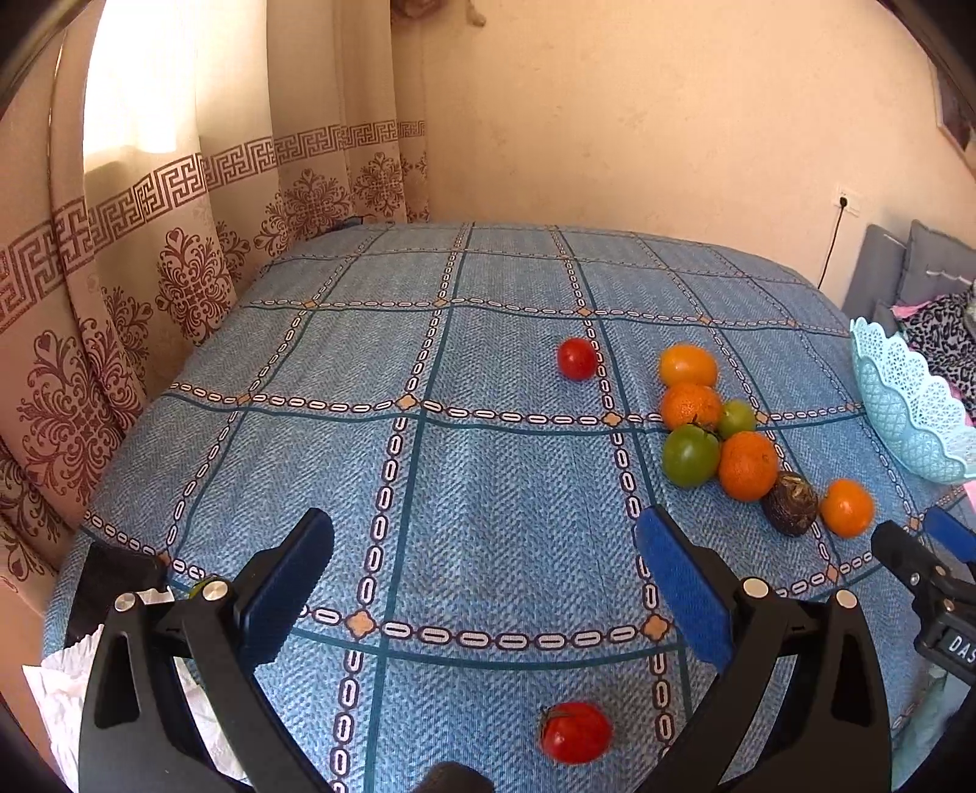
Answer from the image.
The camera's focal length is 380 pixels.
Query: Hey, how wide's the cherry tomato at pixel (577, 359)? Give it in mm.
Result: 26 millimetres
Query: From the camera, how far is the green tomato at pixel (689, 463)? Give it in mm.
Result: 172 millimetres
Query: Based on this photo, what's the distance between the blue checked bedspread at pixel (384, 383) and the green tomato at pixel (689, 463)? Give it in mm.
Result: 191 millimetres
